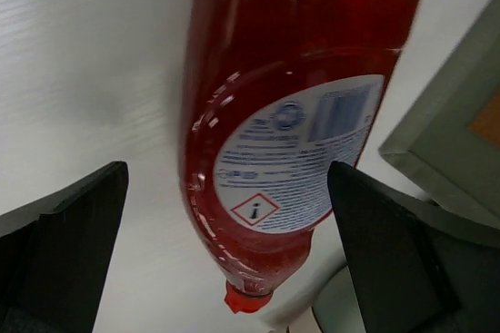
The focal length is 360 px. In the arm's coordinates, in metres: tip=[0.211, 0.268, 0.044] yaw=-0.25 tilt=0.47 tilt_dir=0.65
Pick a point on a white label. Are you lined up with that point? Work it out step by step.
White label: pixel (272, 164)
Spot straight below the gripper: (225, 169)
Gap right in the image ≈ 0.016 m
Gap up in the image ≈ 0.007 m
Image right, in the arm's axes = (cos(yaw), sin(yaw)) = (cos(-0.25), sin(-0.25)) = (0.969, -0.247)
Image up, in the arm's axes = (-sin(yaw), cos(yaw)) = (0.247, 0.969)
Move = gap right * image right + gap up * image up = 0.016 * (0.969, -0.247) + 0.007 * (0.247, 0.969) = (0.017, 0.003) m
Goal = tip + move = (0.211, 0.268) + (0.017, 0.003) = (0.228, 0.271) m
Length of the move = sqrt(0.017^2 + 0.003^2) = 0.017 m
Lined up (within 0.02 m)? 0.017 < 0.02, so yes
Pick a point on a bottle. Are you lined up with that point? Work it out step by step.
Bottle: pixel (300, 25)
Spot straight below the gripper: (225, 169)
Gap right in the image ≈ 0.022 m
Gap up in the image ≈ 0.061 m
Image right, in the arm's axes = (cos(yaw), sin(yaw)) = (cos(-0.25), sin(-0.25)) = (0.969, -0.247)
Image up, in the arm's axes = (-sin(yaw), cos(yaw)) = (0.247, 0.969)
Move = gap right * image right + gap up * image up = 0.022 * (0.969, -0.247) + 0.061 * (0.247, 0.969) = (0.036, 0.054) m
Goal = tip + move = (0.211, 0.268) + (0.036, 0.054) = (0.247, 0.322) m
Length of the move = sqrt(0.036^2 + 0.054^2) = 0.065 m
Lined up (within 0.02 m)? 0.065 >= 0.02, so no
